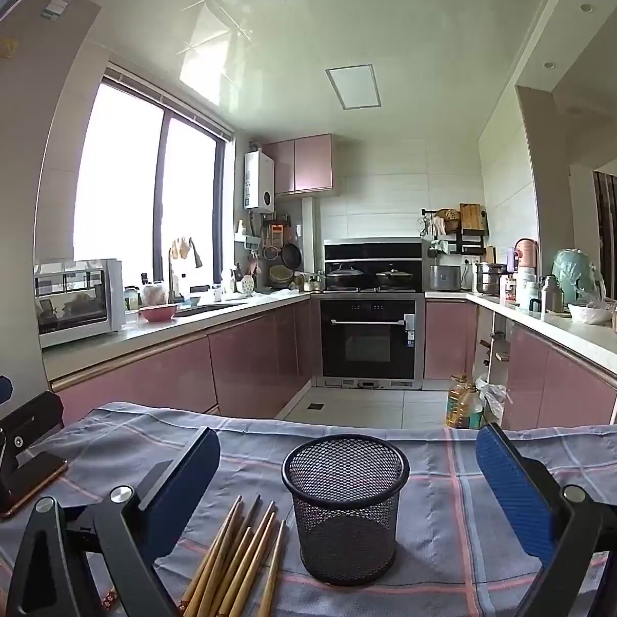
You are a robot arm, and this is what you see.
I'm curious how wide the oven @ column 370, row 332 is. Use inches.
Roughly 32 in.

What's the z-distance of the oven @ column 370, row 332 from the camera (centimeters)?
The camera is 248 cm from the oven @ column 370, row 332.

